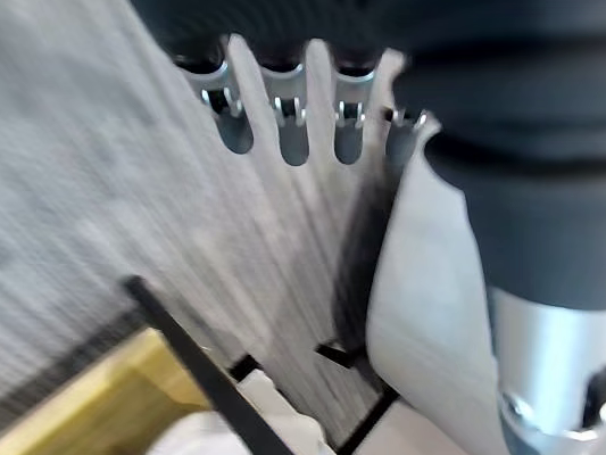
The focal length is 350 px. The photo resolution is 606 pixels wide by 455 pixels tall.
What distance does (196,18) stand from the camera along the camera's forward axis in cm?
8.0

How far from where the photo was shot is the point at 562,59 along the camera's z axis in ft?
0.156

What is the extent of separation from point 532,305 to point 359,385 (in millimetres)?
1097

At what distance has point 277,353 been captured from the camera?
805mm

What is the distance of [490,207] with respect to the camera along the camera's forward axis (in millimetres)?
66

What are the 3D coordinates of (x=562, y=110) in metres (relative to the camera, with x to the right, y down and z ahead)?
(0.037, -0.017, 0.050)

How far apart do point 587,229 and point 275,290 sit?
2.344ft

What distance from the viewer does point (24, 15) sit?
43.4cm

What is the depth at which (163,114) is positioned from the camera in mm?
537

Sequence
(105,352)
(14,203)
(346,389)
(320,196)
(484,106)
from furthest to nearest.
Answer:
(346,389), (320,196), (105,352), (14,203), (484,106)

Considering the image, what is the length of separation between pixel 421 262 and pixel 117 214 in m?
0.468

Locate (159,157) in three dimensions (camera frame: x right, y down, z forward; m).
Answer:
(-0.204, -0.097, 0.546)

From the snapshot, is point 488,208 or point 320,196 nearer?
point 488,208

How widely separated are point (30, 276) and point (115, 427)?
0.744 feet

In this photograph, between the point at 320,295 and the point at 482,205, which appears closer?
the point at 482,205

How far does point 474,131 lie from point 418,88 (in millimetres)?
13

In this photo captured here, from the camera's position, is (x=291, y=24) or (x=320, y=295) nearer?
(x=291, y=24)

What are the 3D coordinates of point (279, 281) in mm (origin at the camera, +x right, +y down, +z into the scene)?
(-51, 116, 751)

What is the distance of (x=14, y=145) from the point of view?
451 millimetres

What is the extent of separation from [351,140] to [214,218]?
48.7 centimetres

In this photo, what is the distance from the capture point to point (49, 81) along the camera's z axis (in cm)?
45.8

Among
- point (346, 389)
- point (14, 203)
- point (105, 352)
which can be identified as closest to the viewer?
point (14, 203)

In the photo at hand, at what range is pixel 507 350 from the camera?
0.088 m
